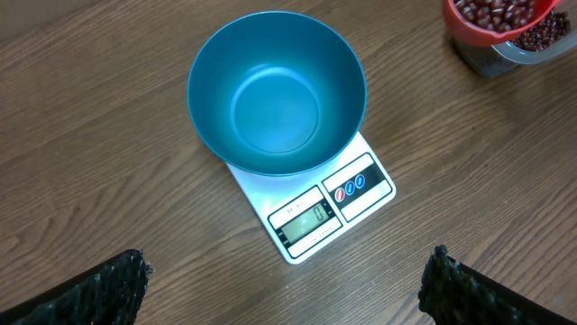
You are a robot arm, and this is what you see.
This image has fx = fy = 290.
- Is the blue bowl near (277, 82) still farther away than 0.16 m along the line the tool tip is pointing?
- Yes.
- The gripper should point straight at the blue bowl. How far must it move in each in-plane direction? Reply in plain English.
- 0.015 m left and 0.006 m up.
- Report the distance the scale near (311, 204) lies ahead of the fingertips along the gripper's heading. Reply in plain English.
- The scale: 0.205 m.
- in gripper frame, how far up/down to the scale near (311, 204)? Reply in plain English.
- Move 0.114 m down.
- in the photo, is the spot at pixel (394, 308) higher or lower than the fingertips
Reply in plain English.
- The spot at pixel (394, 308) is lower in the photo.
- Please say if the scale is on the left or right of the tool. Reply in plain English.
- Confirmed: right.
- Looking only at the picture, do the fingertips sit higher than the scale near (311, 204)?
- No.
